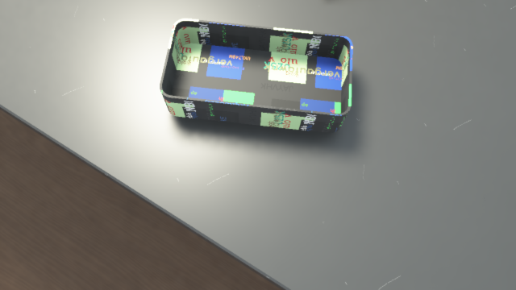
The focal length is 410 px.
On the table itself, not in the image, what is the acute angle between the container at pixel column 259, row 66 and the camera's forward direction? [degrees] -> 87°.
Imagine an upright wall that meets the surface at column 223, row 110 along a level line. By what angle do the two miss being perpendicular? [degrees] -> 90°.
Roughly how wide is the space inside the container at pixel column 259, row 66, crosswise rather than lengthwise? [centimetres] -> 8 centimetres.
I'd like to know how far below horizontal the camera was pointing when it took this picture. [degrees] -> 68°.
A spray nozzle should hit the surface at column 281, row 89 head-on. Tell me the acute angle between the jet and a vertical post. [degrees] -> 0°.
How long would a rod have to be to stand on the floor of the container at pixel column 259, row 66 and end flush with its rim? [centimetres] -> 4 centimetres.
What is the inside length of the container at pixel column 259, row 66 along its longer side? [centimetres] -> 16 centimetres.
